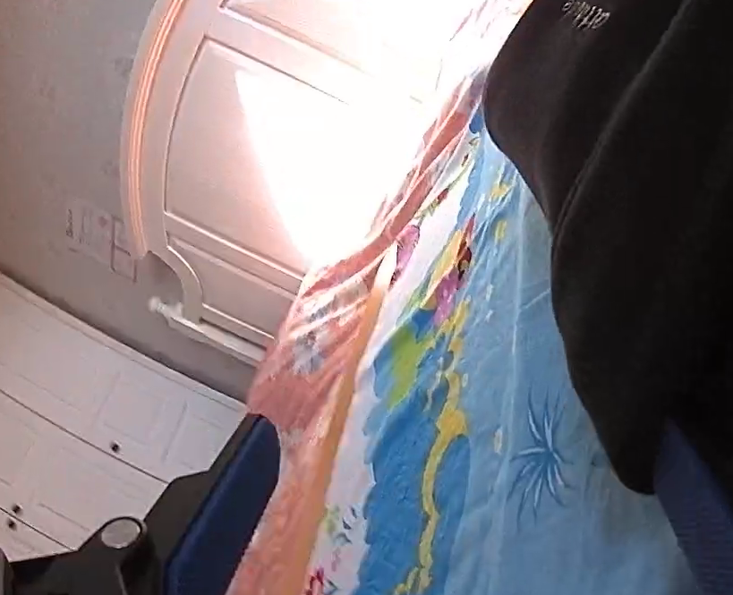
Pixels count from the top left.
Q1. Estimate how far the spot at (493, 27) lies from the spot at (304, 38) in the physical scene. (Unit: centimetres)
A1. Approximately 50.2 cm.

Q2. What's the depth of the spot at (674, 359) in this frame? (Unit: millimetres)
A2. Approximately 92 mm.

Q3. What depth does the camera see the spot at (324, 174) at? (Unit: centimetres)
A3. Approximately 123.8 cm.

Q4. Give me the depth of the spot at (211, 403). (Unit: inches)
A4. Approximately 83.9 in.

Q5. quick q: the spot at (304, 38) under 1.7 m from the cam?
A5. Yes.

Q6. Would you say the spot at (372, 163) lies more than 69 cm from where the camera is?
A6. Yes.

